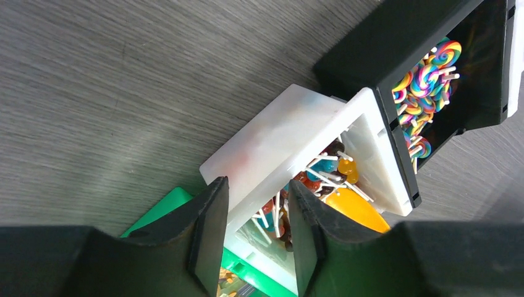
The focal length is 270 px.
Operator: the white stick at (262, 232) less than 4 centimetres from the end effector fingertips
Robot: no
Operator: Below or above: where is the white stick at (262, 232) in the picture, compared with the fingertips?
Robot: below
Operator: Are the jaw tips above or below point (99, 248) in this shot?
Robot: above
